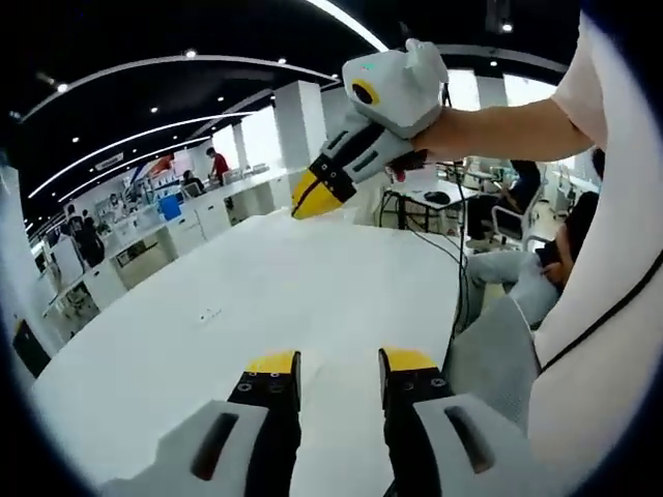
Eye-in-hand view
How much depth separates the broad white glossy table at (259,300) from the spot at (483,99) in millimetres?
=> How much farther the spot at (483,99) is than the broad white glossy table at (259,300) from the camera: 2152 mm.
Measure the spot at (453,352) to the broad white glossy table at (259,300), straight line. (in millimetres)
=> The actual distance between the spot at (453,352) and the broad white glossy table at (259,300) is close to 510 mm.
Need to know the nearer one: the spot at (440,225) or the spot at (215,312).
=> Measured from the camera, the closer of the spot at (440,225) and the spot at (215,312) is the spot at (215,312).
